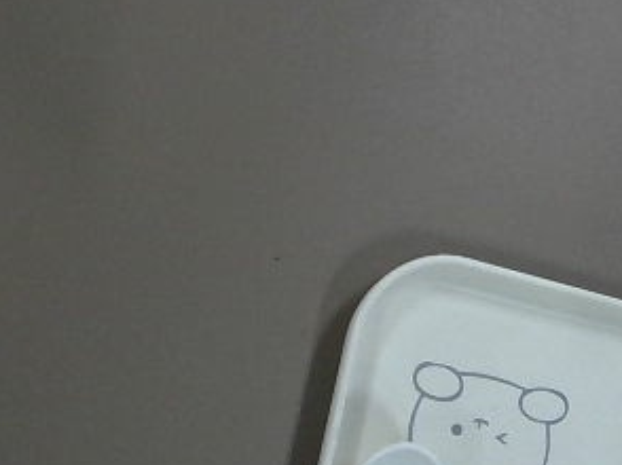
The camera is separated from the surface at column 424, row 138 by 341 mm.
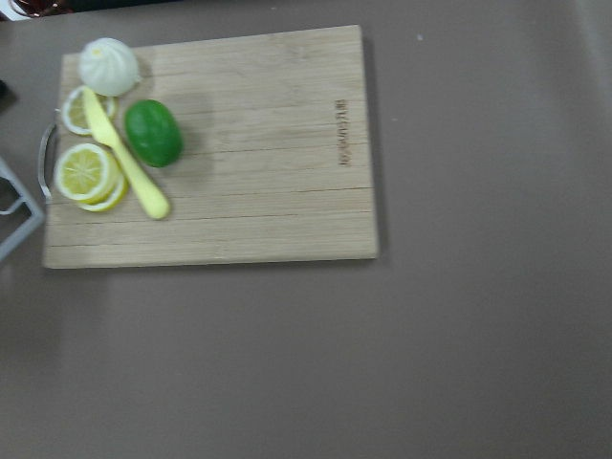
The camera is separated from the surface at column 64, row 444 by 414 mm.
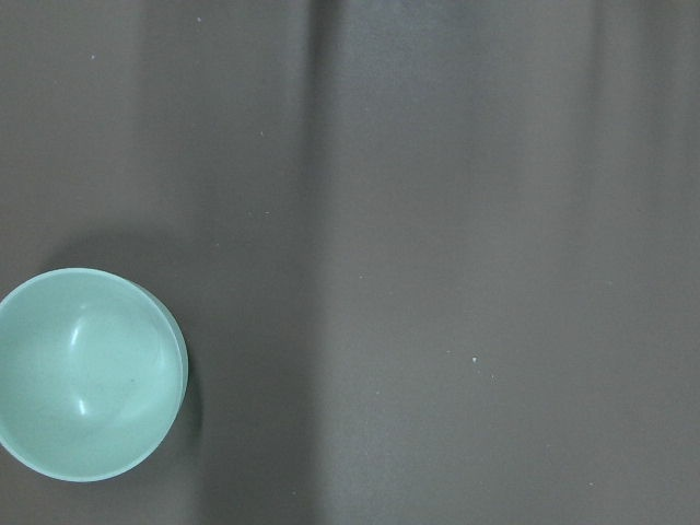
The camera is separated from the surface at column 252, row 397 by 369 mm.
